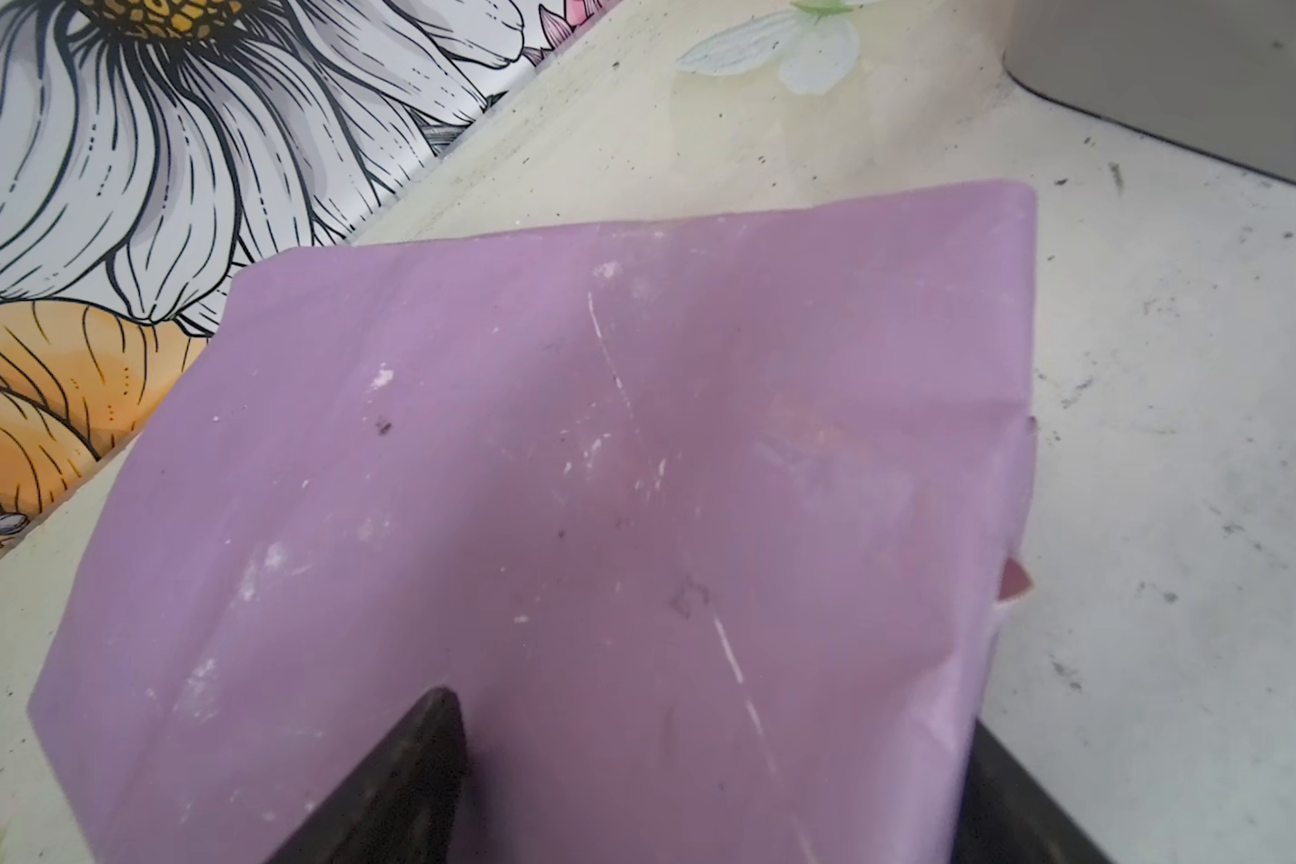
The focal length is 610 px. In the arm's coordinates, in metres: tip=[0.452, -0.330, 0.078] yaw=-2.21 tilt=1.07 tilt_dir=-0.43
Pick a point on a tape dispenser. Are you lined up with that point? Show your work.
Tape dispenser: pixel (1210, 68)
Where the gripper would land if lowered vertically: (686, 732)
Error right in the image ≈ 0.133 m
Error up in the image ≈ 0.141 m
Image right, in the arm's axes = (cos(yaw), sin(yaw)) = (cos(-2.21), sin(-2.21)) = (-0.597, -0.803)
Image up, in the arm's axes = (-sin(yaw), cos(yaw)) = (0.803, -0.597)
Move = error right · image right + error up · image up = 0.133 · (-0.597, -0.803) + 0.141 · (0.803, -0.597) = (0.034, -0.191) m
Target = tip + move = (0.452, -0.330) + (0.034, -0.191) = (0.486, -0.521) m
Distance to move = √(0.034² + (-0.191)²) = 0.194 m
Lined up (within 0.02 m)? 0.194 ≥ 0.02, so no
